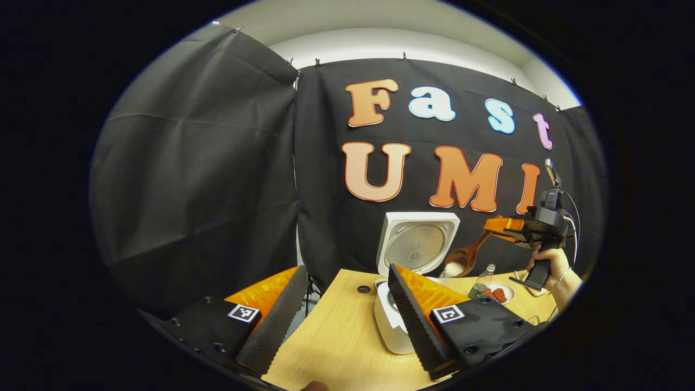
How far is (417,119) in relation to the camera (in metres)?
0.690

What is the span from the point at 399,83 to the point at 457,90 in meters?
0.317

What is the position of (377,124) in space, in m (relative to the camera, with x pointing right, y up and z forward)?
(0.134, 0.392, 0.754)

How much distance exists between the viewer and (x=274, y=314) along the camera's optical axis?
0.228 feet

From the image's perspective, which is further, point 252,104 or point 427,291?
point 252,104

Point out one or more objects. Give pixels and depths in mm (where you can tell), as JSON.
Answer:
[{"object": "jar", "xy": [480, 284], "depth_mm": 382}, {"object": "white rice cooker", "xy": [386, 320], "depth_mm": 311}, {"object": "wooden spoon", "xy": [465, 254], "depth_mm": 320}, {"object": "wooden table", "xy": [336, 342]}]

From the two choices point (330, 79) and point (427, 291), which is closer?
point (427, 291)

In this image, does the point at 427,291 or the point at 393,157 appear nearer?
the point at 427,291

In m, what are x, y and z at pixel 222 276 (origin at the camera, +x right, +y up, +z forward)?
(-0.481, -0.347, 0.465)

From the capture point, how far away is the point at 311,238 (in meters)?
0.959

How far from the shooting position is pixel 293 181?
0.911 metres

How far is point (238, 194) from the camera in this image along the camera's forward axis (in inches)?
22.47

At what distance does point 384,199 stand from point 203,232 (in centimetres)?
75.1

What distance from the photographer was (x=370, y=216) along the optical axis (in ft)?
2.721

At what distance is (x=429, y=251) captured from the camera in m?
0.452

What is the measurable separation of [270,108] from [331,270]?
1.102m

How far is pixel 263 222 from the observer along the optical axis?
70.4cm

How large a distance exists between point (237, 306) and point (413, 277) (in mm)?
122
